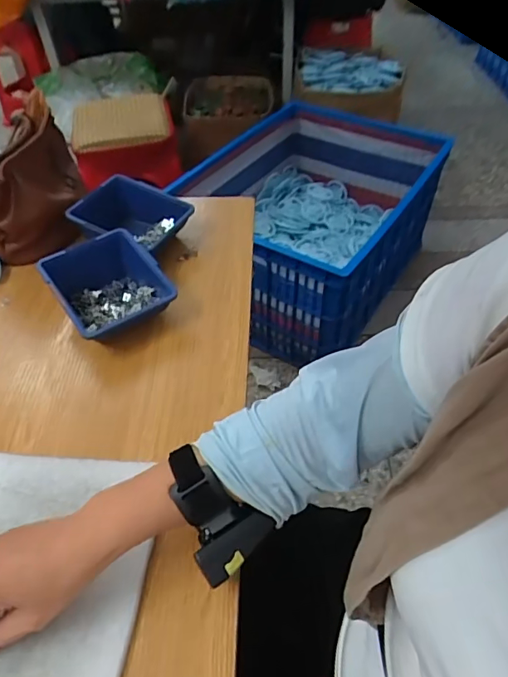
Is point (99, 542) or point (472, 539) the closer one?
point (472, 539)

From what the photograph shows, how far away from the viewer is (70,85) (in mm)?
1795

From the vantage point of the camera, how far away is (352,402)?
0.34 meters

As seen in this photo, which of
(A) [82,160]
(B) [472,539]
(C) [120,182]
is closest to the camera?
(B) [472,539]

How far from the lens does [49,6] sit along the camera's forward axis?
4.980ft

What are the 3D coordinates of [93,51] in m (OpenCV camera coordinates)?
(-0.560, -1.004, 1.712)

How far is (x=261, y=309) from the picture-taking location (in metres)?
1.36

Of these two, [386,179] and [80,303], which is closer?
[80,303]

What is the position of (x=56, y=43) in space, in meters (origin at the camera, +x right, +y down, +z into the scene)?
(-0.673, -1.008, 1.676)

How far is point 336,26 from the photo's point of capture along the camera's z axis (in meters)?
1.94

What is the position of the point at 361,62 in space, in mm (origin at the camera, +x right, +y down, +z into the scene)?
(401, -1030, 1832)

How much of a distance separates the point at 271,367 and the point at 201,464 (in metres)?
1.05

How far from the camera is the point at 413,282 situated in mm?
1641

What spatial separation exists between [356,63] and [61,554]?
6.443 feet

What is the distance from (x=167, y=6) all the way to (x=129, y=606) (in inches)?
67.40

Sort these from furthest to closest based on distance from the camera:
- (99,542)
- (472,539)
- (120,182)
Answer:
(120,182) > (99,542) > (472,539)

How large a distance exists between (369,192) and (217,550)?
5.272 feet

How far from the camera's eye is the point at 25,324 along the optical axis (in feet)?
2.02

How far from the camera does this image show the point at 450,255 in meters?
1.73

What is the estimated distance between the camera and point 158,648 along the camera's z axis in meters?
0.37

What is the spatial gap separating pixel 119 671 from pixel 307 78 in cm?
194.3

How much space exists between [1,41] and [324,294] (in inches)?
61.35

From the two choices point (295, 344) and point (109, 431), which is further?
point (295, 344)
